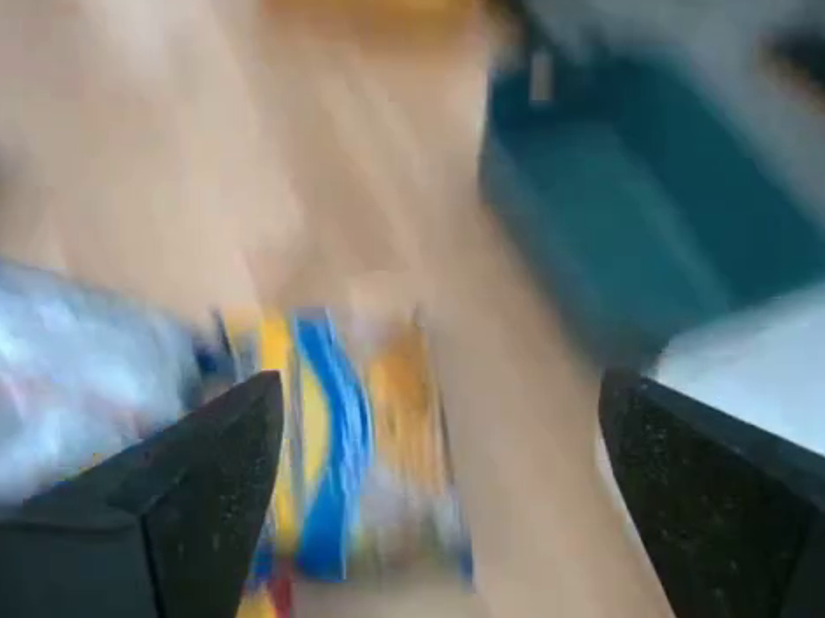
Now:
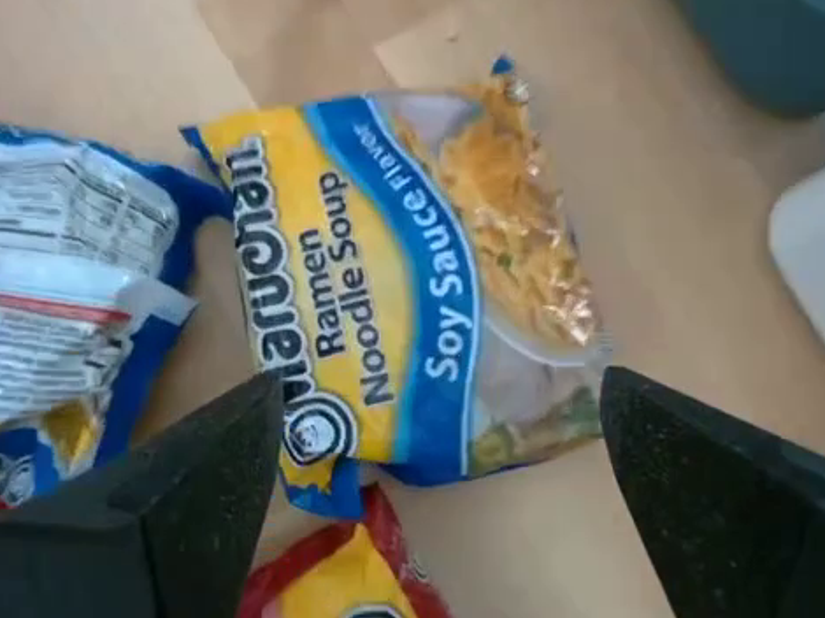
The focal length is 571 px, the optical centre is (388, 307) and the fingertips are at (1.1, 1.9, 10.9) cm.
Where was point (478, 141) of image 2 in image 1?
[393, 352]
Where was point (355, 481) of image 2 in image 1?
[269, 569]
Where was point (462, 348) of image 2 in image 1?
[354, 472]
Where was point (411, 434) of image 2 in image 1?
[311, 530]
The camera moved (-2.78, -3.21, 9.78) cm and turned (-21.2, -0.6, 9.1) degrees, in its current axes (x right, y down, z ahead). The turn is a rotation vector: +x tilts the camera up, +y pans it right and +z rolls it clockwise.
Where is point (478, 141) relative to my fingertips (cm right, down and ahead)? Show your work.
Same point in image 1: (393, 352)
Lens distortion: small
With the camera's turn undone = (393, 352) rotated by (21.2, 0.6, -9.1) degrees = (389, 135)
Disparity in x = 389 - 478 = -89 px
Pixels from centre = 389 - 388 = 1 px
Depth = (focal length * move right - pixels from centre * move ahead) / disparity = (571 * (-2.78) - 1 * 9.78) / (-89) = (-1587.38 - 9.78) / (-89) = -1597.16 / (-89) = 17.9 cm
Right of the camera = (x - centre x) * depth / focal length = (478 - 388) * 17.9 / 571 = 2.8 cm
Down from the camera = (y - centre y) * depth / focal length = (141 - 307) * 17.9 / 571 = -5.2 cm
Offset = (right, down, depth) - fingertips = (2.8, -5.2, 17.9) - (1.1, 1.9, 10.9) = (1.7, -7.1, 7.0) cm
Between the fingers? no
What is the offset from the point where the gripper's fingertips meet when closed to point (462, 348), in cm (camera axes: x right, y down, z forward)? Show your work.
Same point in image 1: (354, 472)
Lens distortion: small
With the camera's turn undone = (354, 472) rotated by (21.2, 0.6, -9.1) degrees = (370, 260)
Disparity in x = 370 - 462 = -92 px
Pixels from centre = 370 - 388 = -18 px
Depth = (focal length * move right - pixels from centre * move ahead) / disparity = (571 * (-2.78) - (-18) * 9.78) / (-92) = (-1587.38 - (-176.04)) / (-92) = -1411.34 / (-92) = 15.3 cm
Right of the camera = (x - centre x) * depth / focal length = (462 - 388) * 15.3 / 571 = 2.0 cm
Down from the camera = (y - centre y) * depth / focal length = (348 - 307) * 15.3 / 571 = 1.1 cm
Offset = (right, down, depth) - fingertips = (2.0, 1.1, 15.3) - (1.1, 1.9, 10.9) = (0.9, -0.8, 4.4) cm
Between the fingers? no
